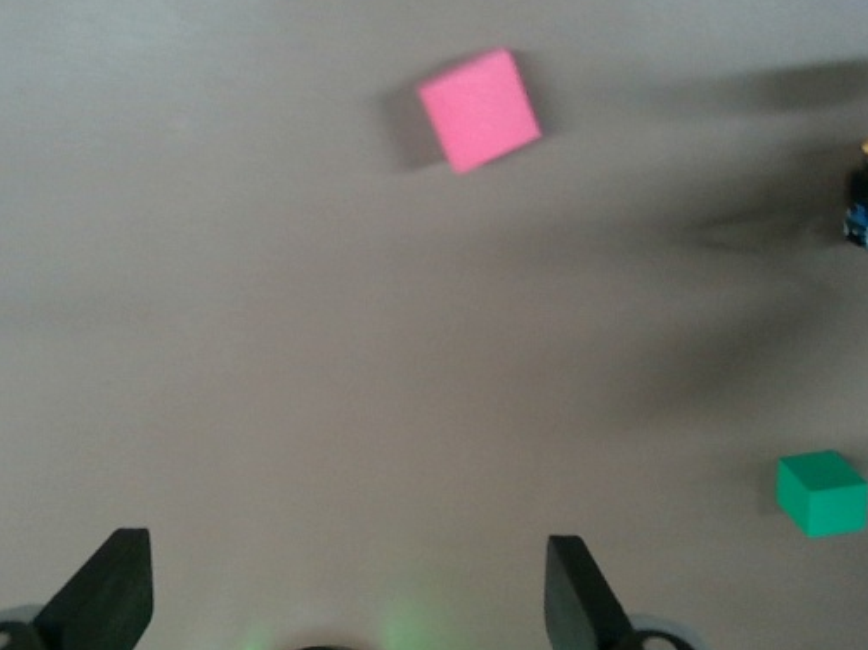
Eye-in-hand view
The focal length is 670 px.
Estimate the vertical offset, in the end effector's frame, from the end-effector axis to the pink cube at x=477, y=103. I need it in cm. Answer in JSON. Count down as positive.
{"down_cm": -17.5}
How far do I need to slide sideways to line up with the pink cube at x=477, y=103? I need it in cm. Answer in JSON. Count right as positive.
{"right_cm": 6.4}
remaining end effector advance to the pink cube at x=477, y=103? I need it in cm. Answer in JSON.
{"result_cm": 27.7}
